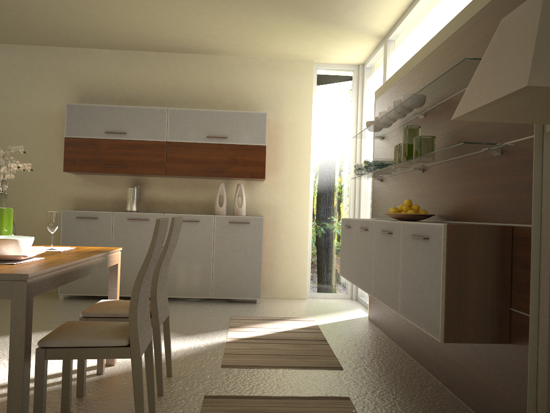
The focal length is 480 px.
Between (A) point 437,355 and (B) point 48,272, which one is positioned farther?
(A) point 437,355

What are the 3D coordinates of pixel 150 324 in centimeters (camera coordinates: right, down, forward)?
(-64, 61, 246)

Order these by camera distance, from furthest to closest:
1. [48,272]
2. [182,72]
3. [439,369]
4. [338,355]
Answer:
[182,72], [338,355], [439,369], [48,272]

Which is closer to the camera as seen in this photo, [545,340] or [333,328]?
[545,340]

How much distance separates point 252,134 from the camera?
558 cm

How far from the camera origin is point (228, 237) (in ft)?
18.2

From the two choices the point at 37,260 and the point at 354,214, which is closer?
the point at 37,260

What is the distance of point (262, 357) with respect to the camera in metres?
3.49

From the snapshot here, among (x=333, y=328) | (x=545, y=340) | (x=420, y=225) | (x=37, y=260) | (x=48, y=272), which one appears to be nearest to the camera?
(x=545, y=340)

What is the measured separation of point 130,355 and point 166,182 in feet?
12.8

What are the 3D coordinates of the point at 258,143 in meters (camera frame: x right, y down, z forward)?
(-0.19, -0.73, 5.59)

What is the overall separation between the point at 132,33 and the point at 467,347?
458cm

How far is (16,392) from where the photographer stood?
187cm

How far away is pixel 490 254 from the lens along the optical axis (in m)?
2.30

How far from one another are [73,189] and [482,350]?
16.1ft

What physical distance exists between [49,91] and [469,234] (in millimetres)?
5297

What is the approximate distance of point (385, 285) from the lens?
3.18 meters

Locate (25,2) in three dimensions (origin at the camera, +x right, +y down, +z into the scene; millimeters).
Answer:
(-2392, -1949, 4567)

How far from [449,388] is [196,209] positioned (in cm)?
373

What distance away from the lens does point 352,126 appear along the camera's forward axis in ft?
20.0

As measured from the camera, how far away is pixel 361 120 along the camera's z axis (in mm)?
6059

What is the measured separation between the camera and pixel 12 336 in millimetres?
1867

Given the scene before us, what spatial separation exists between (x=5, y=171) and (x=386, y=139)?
315 centimetres
